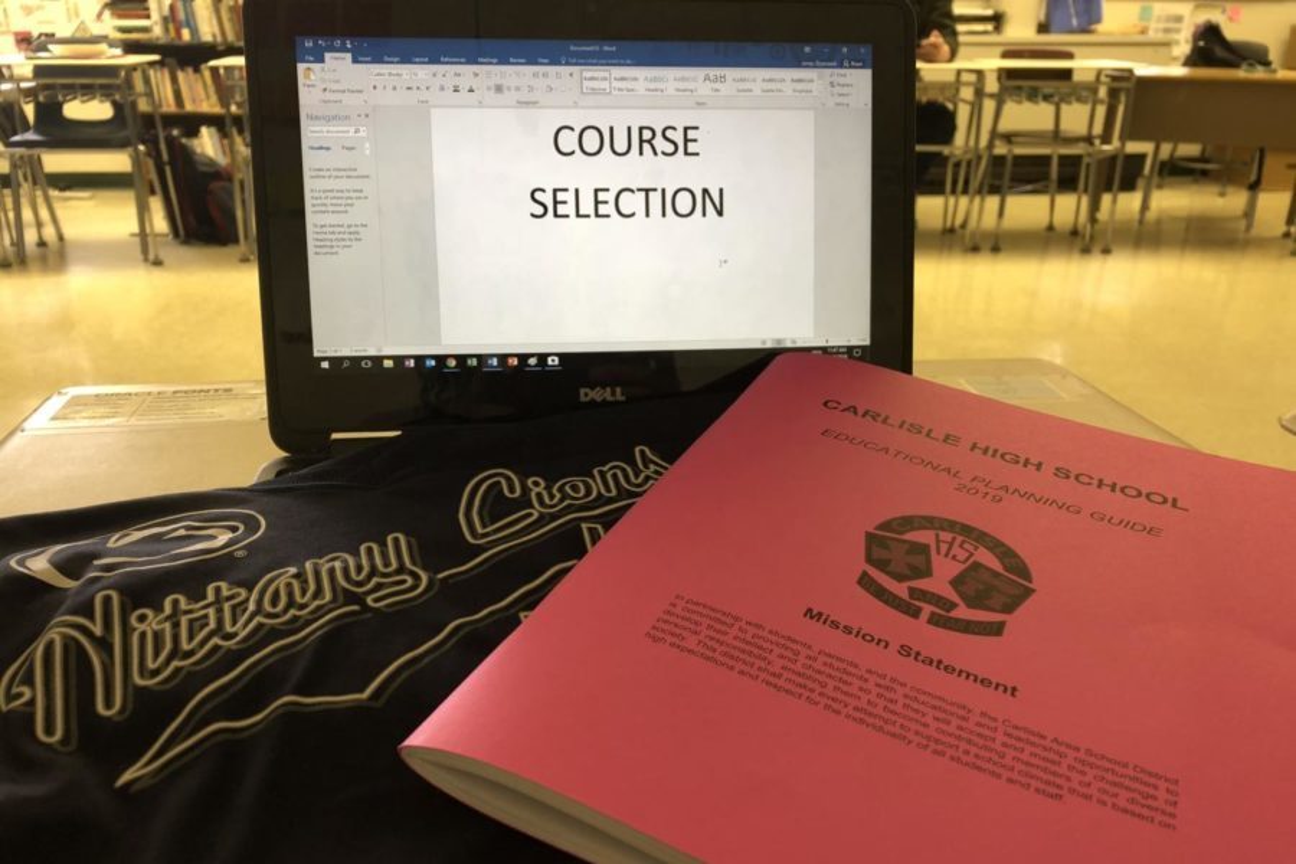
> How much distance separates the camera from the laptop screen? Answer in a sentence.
It's about 58.0 centimetres away.
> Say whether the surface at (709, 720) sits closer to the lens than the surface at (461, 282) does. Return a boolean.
true
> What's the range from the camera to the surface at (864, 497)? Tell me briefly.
Roughly 50.9 centimetres.
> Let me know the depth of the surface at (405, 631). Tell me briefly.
Close to 49.0 centimetres.
